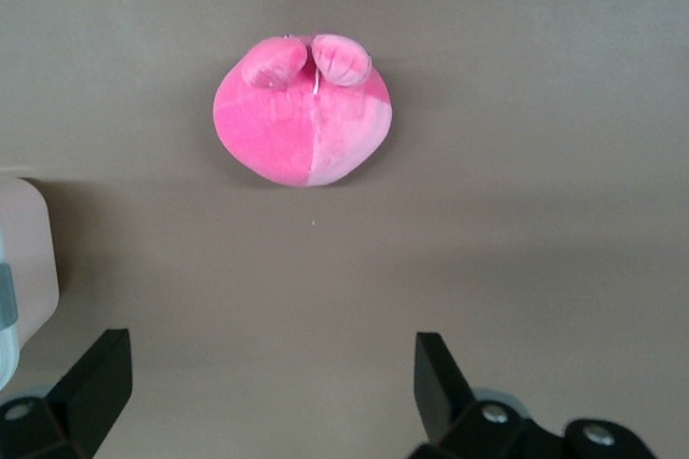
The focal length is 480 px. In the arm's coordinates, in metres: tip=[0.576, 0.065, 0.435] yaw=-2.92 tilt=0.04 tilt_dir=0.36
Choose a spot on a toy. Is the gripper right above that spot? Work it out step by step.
Toy: pixel (302, 111)
Spot straight below the gripper: (310, 186)
Offset right in the picture ≈ -0.005 m
Offset up in the picture ≈ 0.078 m
Picture right, in the arm's axes = (cos(yaw), sin(yaw)) = (cos(-2.92), sin(-2.92)) = (-0.976, -0.220)
Picture up, in the arm's axes = (-sin(yaw), cos(yaw)) = (0.220, -0.976)
Move = offset right · picture right + offset up · picture up = -0.005 · (-0.976, -0.220) + 0.078 · (0.220, -0.976) = (0.022, -0.075) m
Target = tip + move = (0.576, 0.065) + (0.022, -0.075) = (0.598, -0.010) m
Distance to move = √(0.022² + (-0.075)²) = 0.078 m
Lined up (within 0.02 m)? 0.078 ≥ 0.02, so no
